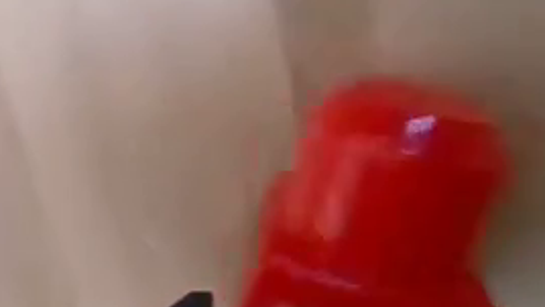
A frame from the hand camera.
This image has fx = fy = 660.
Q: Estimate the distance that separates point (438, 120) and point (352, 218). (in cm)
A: I'd say 1.5 centimetres.
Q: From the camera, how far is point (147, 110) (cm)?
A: Close to 10.5 centimetres.
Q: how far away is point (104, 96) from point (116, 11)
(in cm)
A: Straight line: 1.3 centimetres.
